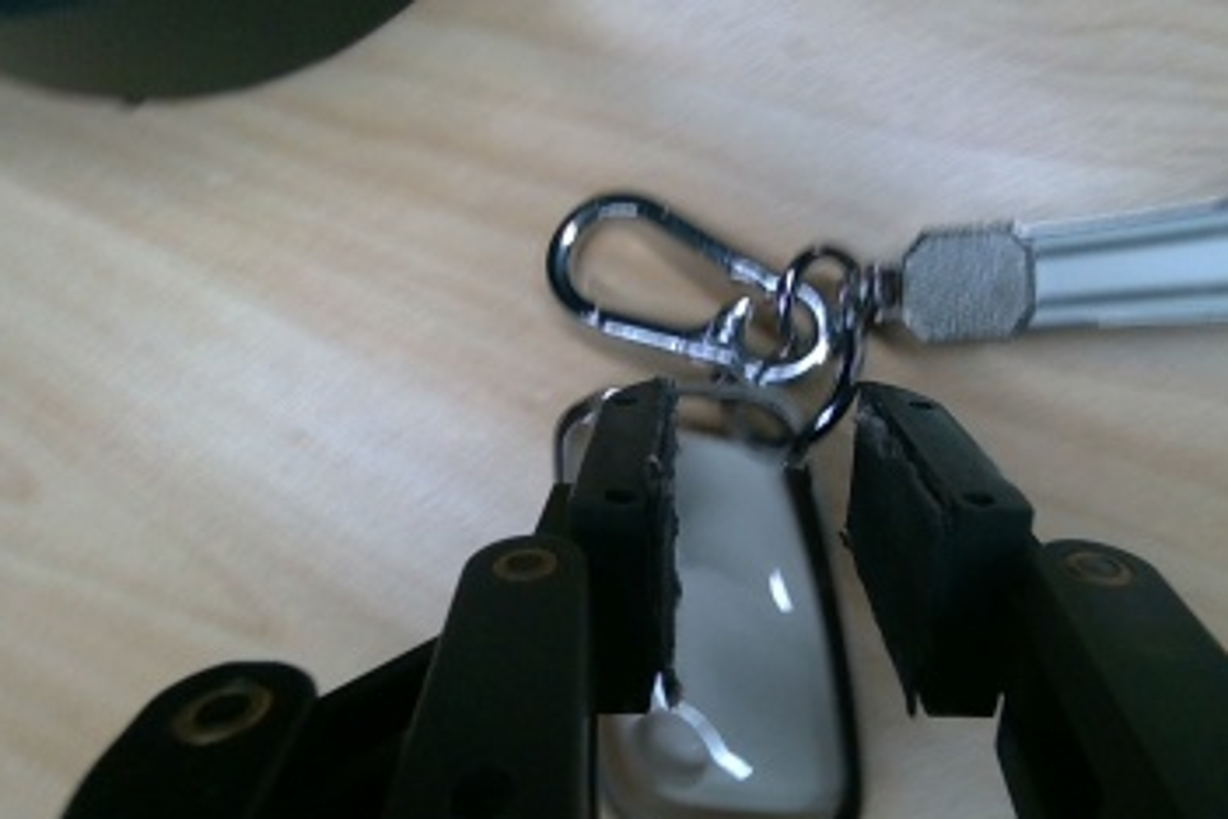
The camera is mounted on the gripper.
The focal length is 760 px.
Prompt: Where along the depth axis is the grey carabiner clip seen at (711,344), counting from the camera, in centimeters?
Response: 11.9 cm

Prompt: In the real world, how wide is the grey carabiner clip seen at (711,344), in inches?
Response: 0.7 in

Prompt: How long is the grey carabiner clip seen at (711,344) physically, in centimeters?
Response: 4.6 cm

